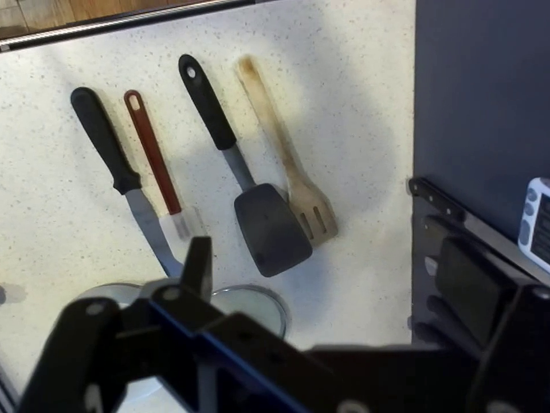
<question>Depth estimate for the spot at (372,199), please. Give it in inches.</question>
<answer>24.3 in</answer>
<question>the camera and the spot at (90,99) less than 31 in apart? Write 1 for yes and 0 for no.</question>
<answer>1</answer>
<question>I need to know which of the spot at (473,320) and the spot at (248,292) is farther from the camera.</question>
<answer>the spot at (248,292)</answer>
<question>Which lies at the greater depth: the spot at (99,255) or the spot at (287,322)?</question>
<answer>the spot at (287,322)</answer>
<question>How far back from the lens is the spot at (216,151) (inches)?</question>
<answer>20.7 in</answer>
